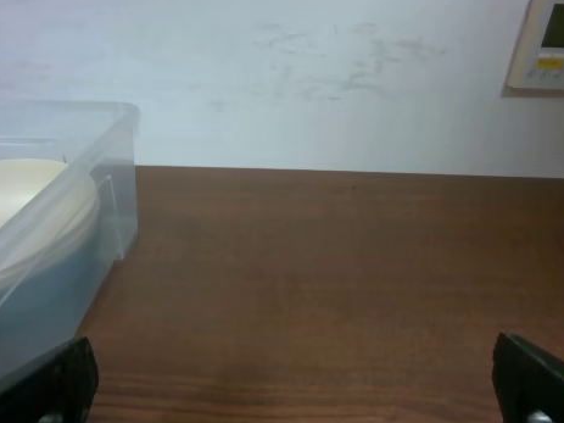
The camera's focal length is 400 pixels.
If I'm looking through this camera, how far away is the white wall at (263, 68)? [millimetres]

555 mm or so.

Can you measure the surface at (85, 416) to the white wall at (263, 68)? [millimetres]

Close to 526 mm.

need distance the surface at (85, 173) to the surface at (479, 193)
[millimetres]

It's about 523 mm.

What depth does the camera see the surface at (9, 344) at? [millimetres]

Roughly 220 mm from the viewpoint.

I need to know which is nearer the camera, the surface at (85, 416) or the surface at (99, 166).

It's the surface at (85, 416).

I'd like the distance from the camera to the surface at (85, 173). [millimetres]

Roughly 289 mm.

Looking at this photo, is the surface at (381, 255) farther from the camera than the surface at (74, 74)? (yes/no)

no

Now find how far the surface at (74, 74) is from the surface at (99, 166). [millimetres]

Best guess: 320 mm.

